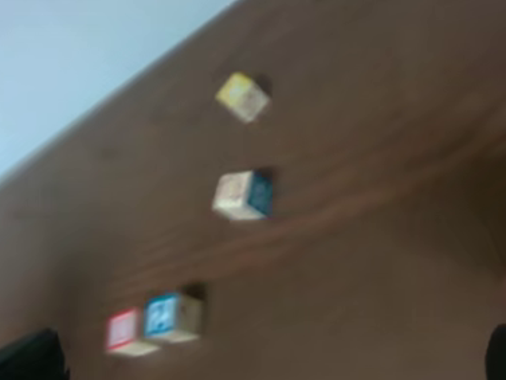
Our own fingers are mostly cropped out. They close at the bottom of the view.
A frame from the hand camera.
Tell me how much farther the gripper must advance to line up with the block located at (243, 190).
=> 239mm
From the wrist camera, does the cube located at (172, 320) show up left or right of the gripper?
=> Left
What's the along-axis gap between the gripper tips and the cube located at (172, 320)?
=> 188mm
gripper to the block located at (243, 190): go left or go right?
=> Left
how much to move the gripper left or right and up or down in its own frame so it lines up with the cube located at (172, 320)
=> Left 73mm, down 145mm
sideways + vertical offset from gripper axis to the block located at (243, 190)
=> Left 21mm, down 60mm
